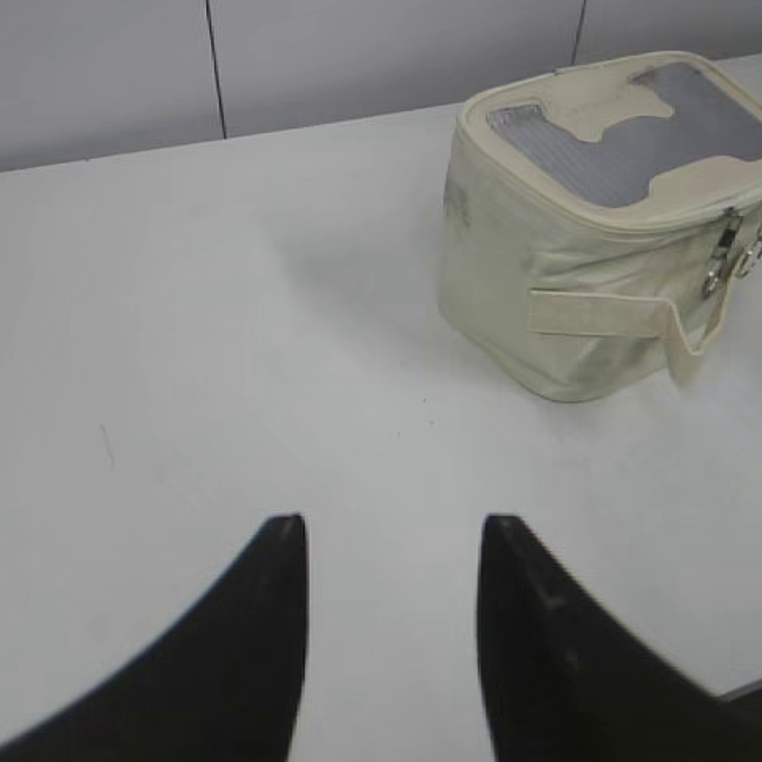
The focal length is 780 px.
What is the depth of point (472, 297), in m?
0.48
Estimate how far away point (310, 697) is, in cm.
35.2
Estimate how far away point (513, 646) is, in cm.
9.5
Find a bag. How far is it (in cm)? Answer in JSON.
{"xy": [613, 238], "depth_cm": 38.1}
